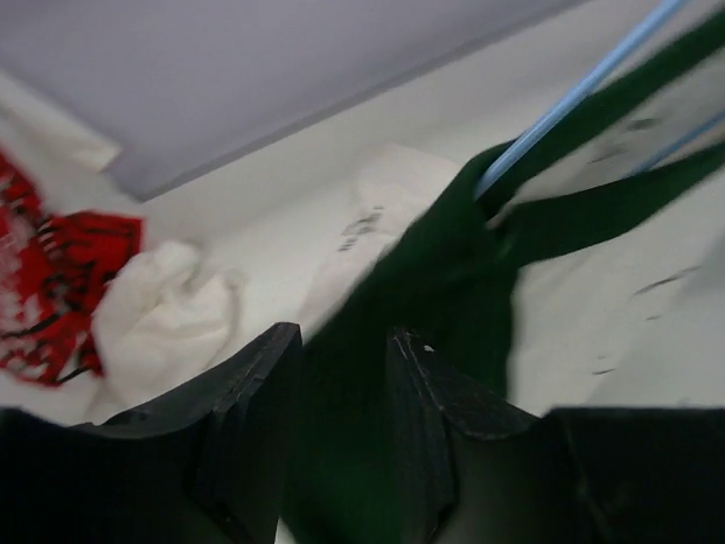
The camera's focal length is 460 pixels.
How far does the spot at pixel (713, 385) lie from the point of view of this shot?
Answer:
38.4 centimetres
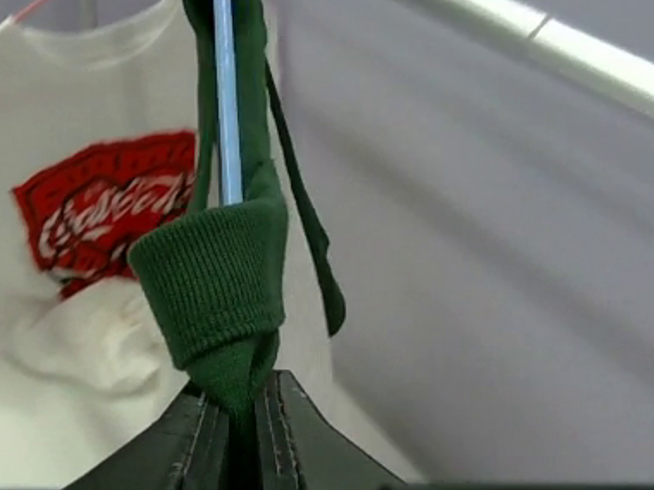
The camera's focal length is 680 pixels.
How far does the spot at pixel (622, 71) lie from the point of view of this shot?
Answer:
29.0 centimetres
